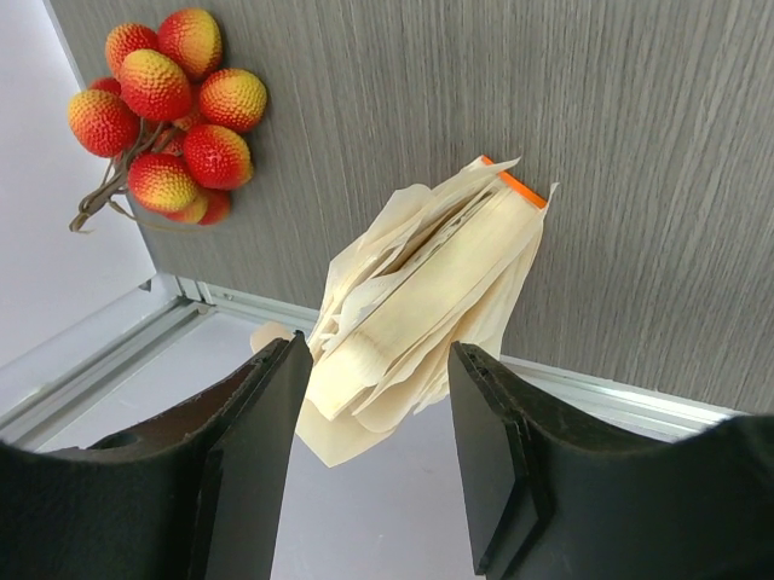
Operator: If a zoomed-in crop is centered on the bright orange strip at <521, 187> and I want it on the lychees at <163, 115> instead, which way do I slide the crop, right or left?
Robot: left
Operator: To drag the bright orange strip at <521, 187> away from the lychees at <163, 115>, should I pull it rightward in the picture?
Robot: yes
